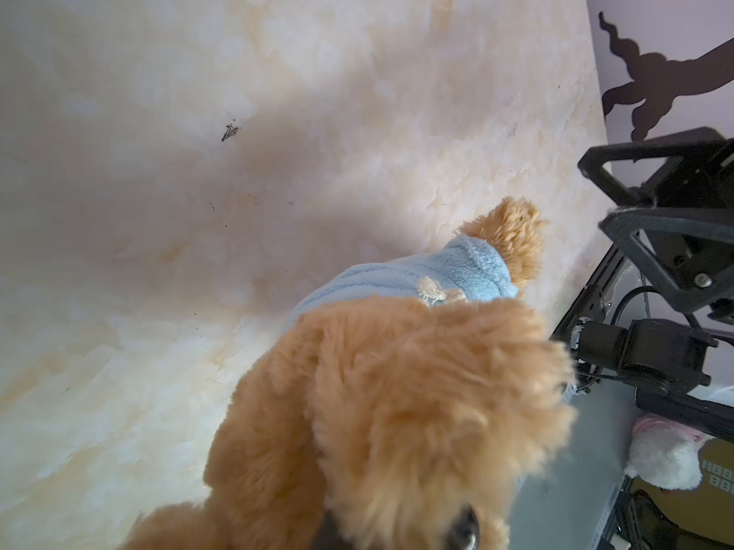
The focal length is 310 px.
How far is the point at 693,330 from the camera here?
38.2 cm

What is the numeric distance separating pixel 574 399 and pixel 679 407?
33.3 cm

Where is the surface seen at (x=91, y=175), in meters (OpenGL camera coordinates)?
(-0.155, 0.053, -0.178)

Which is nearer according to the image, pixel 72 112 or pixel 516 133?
pixel 72 112

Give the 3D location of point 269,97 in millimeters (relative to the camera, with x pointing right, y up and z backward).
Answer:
(-71, 122, -222)

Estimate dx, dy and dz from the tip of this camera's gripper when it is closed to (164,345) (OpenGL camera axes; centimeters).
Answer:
(-13.3, 0.5, -10.9)

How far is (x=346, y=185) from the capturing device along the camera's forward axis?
26.2 centimetres

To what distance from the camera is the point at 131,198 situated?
0.188 m

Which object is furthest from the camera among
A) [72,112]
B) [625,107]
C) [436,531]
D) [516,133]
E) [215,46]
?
[625,107]

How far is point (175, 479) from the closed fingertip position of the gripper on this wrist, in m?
0.196

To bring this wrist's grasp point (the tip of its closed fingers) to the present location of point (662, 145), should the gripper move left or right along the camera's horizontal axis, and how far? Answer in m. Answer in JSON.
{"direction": "right", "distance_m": 0.189}

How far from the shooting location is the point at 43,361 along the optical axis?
17.7cm

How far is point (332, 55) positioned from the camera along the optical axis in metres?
0.243

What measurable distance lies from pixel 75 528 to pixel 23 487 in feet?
0.121

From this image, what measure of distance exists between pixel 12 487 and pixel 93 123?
18.9 cm

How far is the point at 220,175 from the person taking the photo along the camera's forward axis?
0.211m

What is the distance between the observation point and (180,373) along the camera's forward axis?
0.212 metres

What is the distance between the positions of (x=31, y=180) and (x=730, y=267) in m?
0.381

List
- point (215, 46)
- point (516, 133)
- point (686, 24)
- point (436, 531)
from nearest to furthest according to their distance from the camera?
point (436, 531) < point (215, 46) < point (516, 133) < point (686, 24)

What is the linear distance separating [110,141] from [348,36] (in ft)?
0.614

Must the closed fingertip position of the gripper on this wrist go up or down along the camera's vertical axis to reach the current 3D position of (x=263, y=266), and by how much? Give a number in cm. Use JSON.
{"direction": "up", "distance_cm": 5.3}

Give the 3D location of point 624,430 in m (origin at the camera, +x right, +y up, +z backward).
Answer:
(0.570, -0.321, -0.671)

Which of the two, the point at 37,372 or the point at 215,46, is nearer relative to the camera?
the point at 37,372

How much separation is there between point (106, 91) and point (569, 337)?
597 millimetres

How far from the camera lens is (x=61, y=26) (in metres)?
0.165

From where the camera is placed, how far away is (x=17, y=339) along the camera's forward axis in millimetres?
171

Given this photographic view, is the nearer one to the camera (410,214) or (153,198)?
(153,198)
